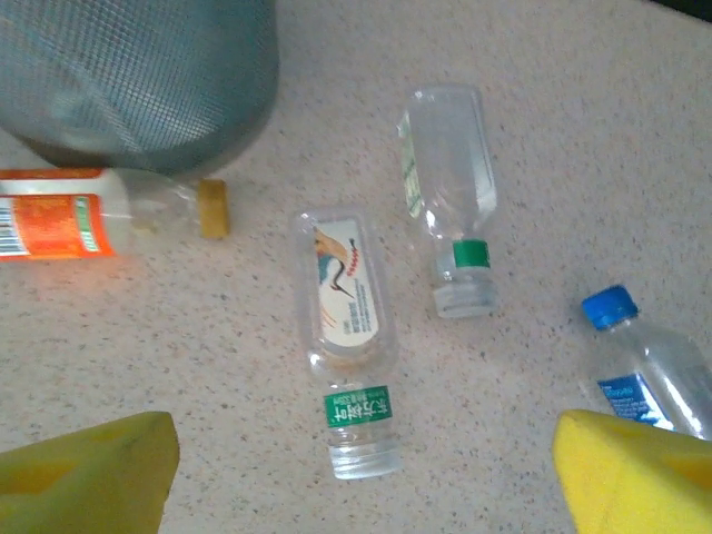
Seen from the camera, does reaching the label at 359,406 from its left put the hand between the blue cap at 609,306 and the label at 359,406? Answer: no
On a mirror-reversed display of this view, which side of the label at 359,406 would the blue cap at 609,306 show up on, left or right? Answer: left
